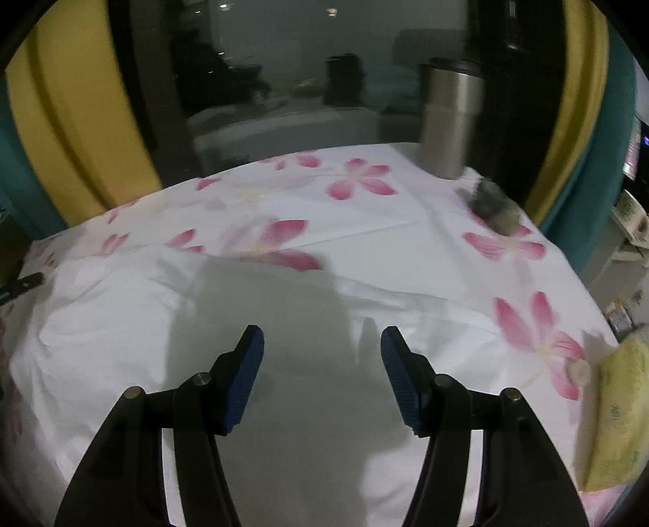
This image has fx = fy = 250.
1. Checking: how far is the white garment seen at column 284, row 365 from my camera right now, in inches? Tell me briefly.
It's roughly 5.6 inches from the lens.
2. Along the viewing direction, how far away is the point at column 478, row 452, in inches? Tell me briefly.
I'd estimate 3.6 inches.
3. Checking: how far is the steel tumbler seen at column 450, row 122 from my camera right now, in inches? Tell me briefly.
About 8.9 inches.
